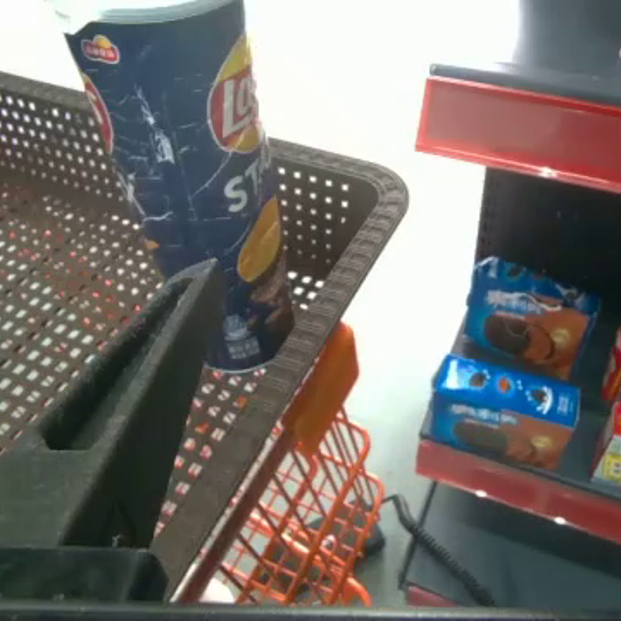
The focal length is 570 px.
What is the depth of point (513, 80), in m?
0.27
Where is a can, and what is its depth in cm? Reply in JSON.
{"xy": [163, 57], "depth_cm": 18.1}
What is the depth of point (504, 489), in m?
0.54
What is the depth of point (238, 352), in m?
0.28
